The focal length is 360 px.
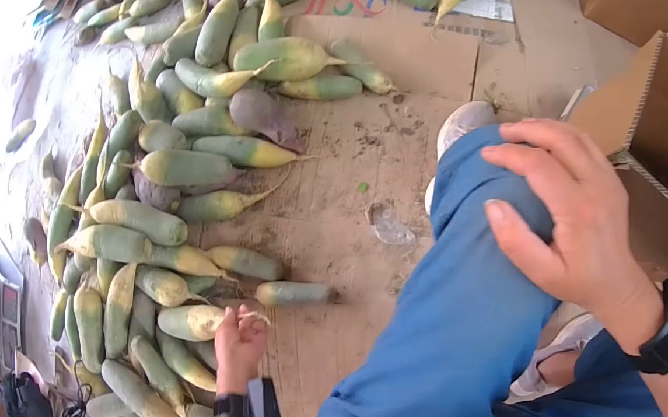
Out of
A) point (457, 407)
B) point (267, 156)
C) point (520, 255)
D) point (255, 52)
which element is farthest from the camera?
point (267, 156)

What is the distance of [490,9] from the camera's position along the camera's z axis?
717 millimetres

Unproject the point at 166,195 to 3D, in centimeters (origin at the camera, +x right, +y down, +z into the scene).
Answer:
(-32.5, -3.0, 63.7)

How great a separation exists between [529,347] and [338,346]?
46.3 centimetres

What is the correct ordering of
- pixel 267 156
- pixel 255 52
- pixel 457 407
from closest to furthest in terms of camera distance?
pixel 457 407, pixel 255 52, pixel 267 156

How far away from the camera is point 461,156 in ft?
0.936

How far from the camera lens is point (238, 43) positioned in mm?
696

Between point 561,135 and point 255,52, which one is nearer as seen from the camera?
point 561,135

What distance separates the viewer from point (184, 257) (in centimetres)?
63.9

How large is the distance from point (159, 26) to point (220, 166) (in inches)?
20.38

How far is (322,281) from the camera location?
679 millimetres

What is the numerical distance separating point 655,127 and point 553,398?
459 millimetres

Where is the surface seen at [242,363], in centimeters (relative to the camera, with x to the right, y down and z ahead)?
(-12.9, 19.7, 43.3)

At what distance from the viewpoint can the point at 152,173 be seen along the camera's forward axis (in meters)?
0.583

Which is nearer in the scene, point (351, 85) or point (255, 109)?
point (255, 109)

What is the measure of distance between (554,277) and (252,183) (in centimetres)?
63.5

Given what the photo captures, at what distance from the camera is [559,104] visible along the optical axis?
26.01 inches

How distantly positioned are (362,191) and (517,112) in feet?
1.210

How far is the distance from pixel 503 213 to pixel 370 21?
0.653 metres

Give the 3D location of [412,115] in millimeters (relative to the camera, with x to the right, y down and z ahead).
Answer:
(150, -189, 697)

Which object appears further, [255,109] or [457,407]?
[255,109]

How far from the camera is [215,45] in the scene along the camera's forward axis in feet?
2.187

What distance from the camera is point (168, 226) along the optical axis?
24.09 inches
